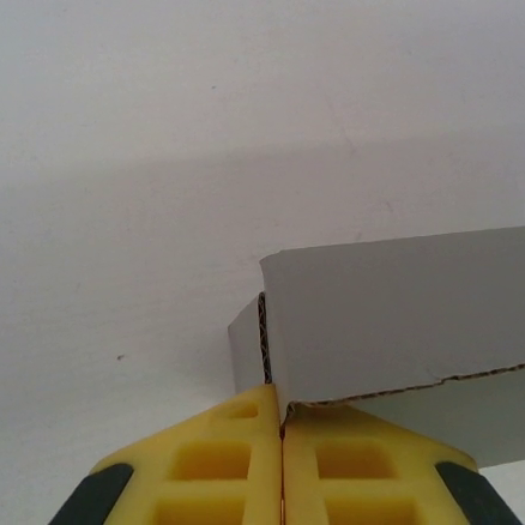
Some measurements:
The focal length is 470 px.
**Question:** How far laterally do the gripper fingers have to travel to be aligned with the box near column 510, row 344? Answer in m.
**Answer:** 0.041 m to the right to line up with the box near column 510, row 344.

